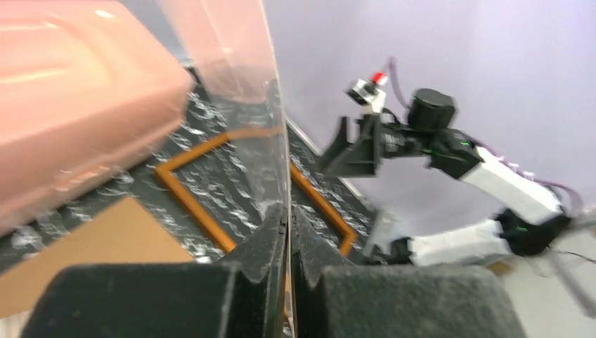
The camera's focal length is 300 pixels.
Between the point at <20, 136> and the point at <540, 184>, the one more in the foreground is the point at <20, 136>.
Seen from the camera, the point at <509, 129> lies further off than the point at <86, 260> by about 0.335 metres.
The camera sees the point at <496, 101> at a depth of 0.769 metres.
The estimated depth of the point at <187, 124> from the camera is 0.724 metres.
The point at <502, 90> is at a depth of 0.755 metres.
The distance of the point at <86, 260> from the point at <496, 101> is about 0.944 metres.
